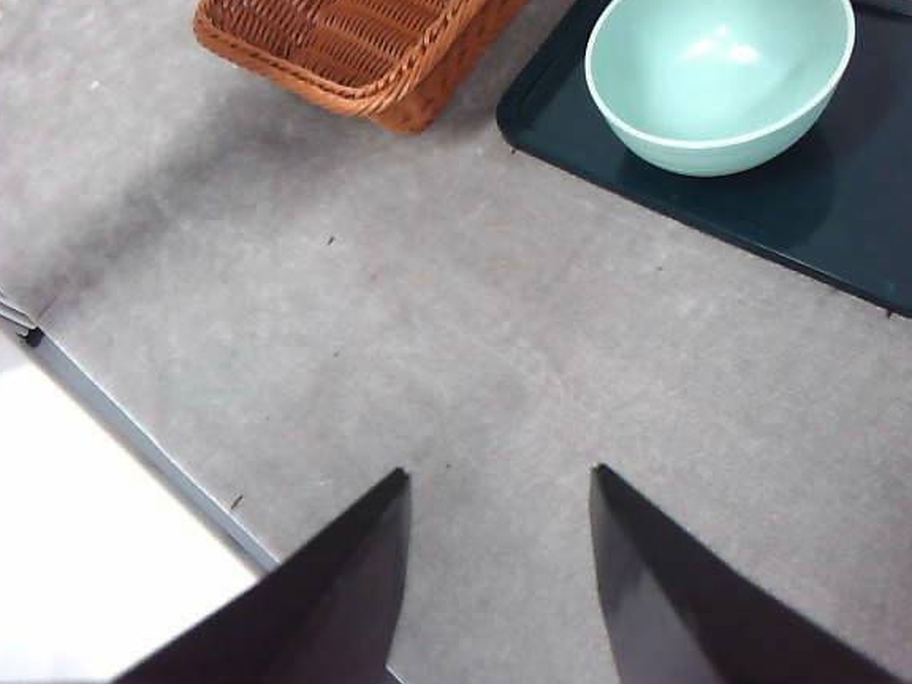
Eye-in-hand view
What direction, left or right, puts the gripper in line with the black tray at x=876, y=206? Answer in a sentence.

With respect to the fingers, the black tray is located on the right.

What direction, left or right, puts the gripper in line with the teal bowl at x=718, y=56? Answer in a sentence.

With respect to the fingers, the teal bowl is located on the right.

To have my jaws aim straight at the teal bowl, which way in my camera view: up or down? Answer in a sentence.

For the jaws to point directly at the teal bowl, the camera frame direction is up.

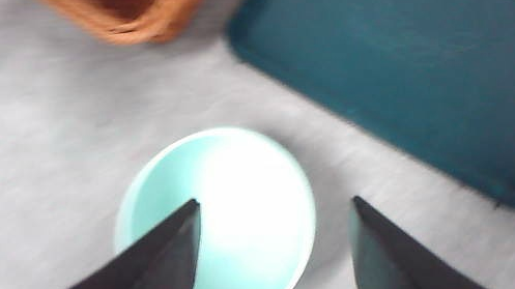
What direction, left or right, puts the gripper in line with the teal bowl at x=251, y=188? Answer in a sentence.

With respect to the fingers, the teal bowl is located on the left.

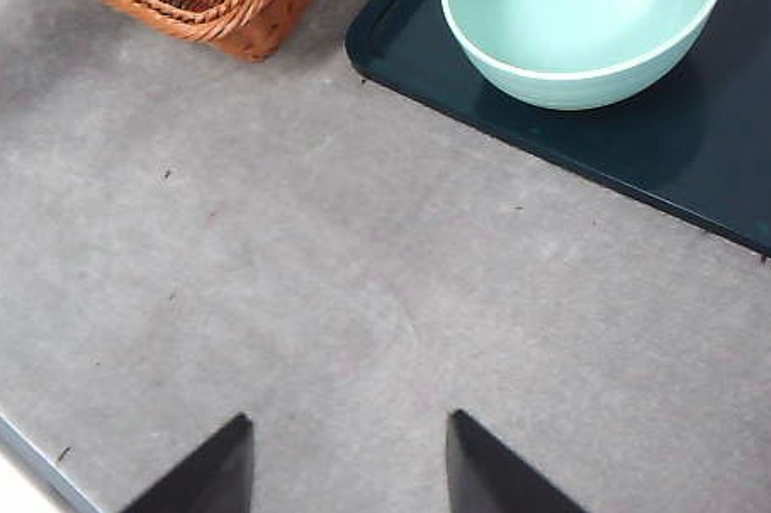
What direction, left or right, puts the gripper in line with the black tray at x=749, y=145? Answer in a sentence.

With respect to the fingers, the black tray is located on the right.

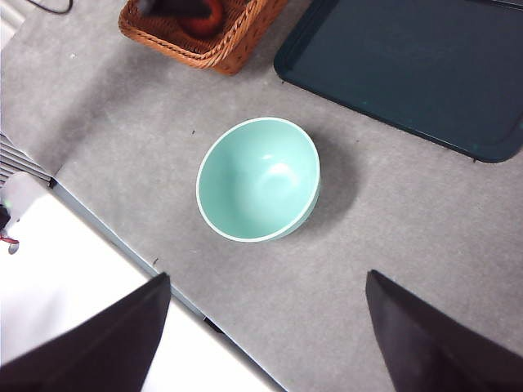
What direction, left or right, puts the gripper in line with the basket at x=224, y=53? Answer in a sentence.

With respect to the fingers, the basket is located on the left.

